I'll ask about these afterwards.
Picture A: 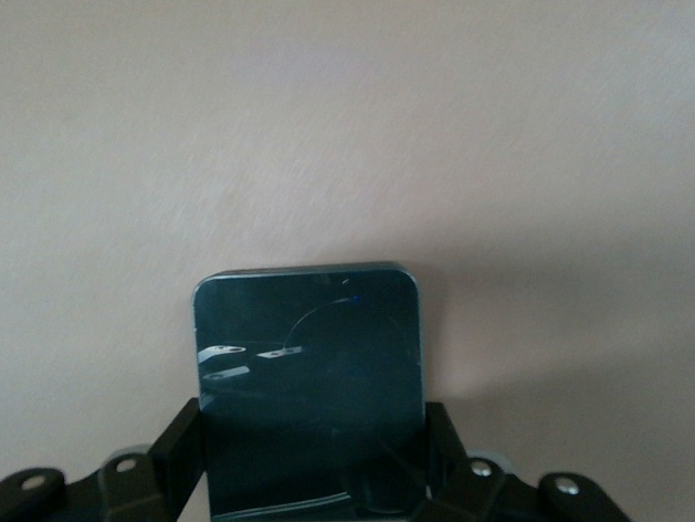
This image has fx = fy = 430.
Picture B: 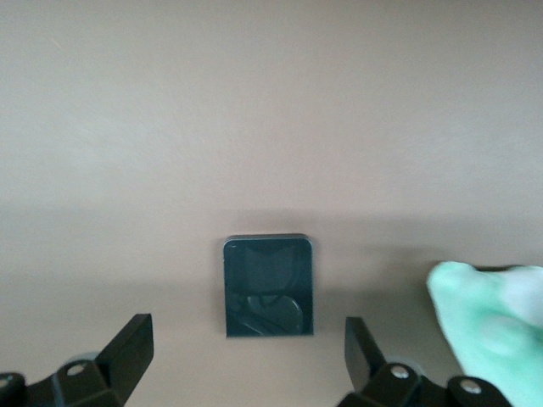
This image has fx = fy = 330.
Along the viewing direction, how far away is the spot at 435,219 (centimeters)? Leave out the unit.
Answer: 28.4
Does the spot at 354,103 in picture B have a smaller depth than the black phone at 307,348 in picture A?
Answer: No
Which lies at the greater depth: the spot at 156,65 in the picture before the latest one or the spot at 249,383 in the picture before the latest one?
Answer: spot at 156,65 in the picture before the latest one
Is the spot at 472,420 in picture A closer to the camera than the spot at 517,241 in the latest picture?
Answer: Yes
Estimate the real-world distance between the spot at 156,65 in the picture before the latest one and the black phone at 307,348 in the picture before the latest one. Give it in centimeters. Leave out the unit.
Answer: 11.8
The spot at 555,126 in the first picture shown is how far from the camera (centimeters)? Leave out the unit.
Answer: 14.6
